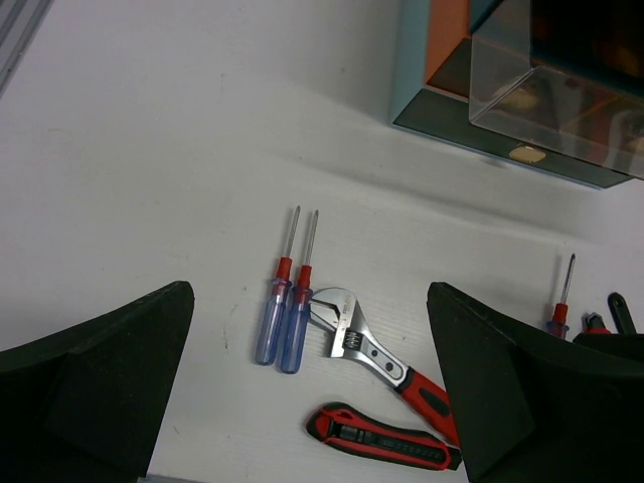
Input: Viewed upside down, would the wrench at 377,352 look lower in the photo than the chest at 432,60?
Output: No
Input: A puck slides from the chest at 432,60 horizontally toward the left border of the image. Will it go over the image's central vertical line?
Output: Yes
